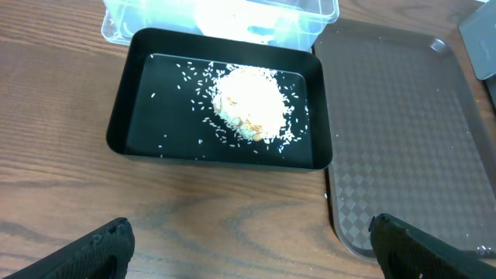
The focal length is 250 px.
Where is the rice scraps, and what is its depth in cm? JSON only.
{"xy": [248, 102], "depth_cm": 36.7}
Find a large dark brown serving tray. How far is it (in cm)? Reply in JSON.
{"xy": [410, 116], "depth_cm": 42.0}
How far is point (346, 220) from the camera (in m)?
0.330
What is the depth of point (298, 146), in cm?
35.9
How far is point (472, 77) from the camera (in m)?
0.488
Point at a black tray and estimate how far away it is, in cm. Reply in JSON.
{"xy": [132, 116], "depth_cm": 32.7}
